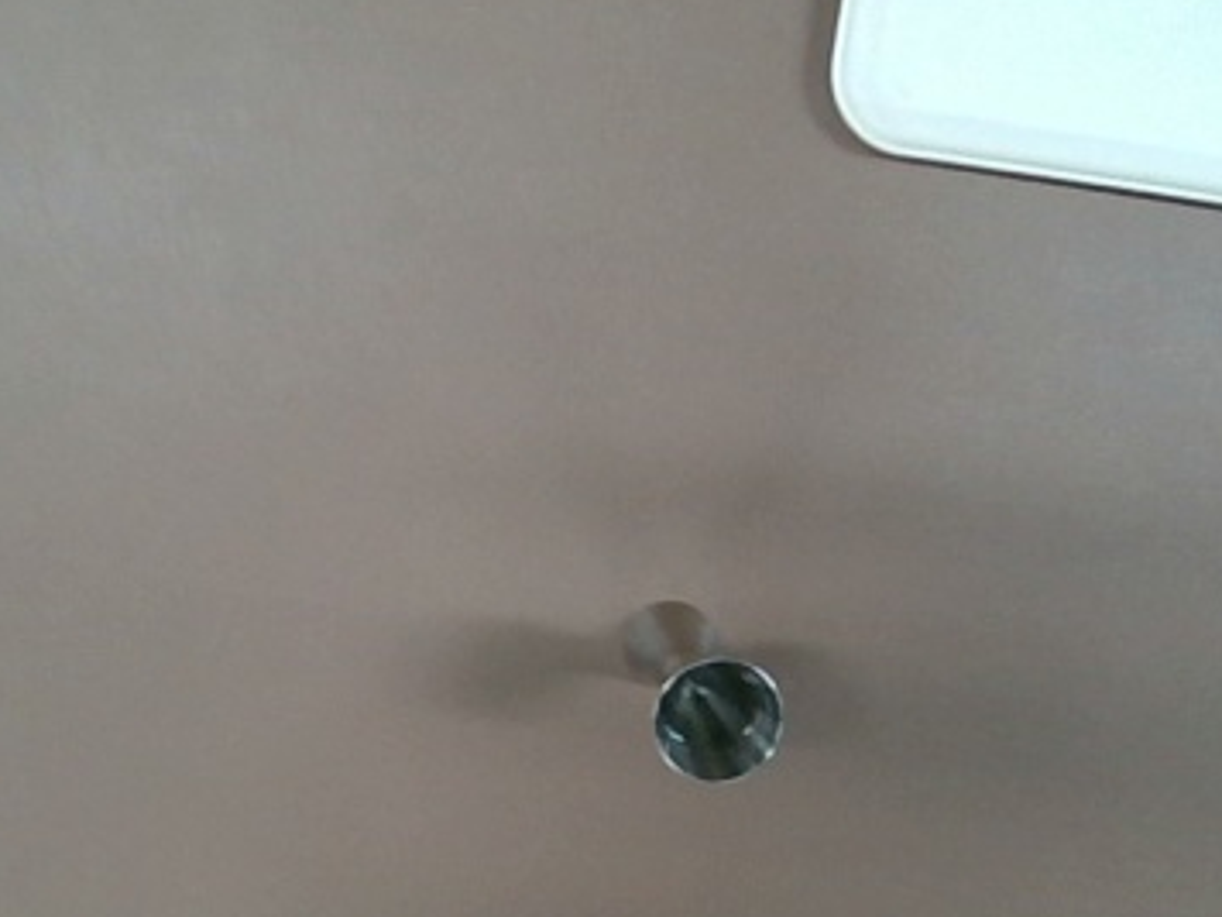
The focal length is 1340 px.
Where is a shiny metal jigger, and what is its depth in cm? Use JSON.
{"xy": [719, 709], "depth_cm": 48.9}
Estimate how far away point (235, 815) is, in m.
0.601
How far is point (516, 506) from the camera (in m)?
0.581
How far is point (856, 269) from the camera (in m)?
0.570
